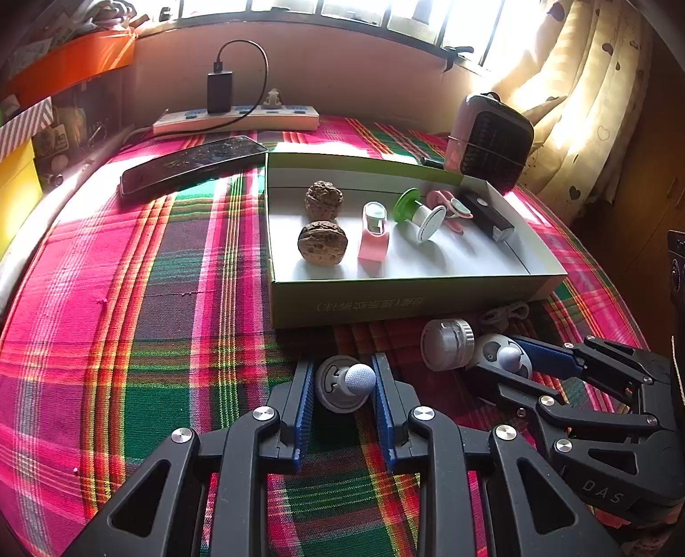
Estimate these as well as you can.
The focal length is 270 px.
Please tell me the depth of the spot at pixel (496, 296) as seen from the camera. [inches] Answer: 6.4 inches.
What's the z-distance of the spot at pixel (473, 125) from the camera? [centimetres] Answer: 26.8 centimetres.
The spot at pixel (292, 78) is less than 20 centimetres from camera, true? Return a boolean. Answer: False
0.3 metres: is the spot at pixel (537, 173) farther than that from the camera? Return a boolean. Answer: True
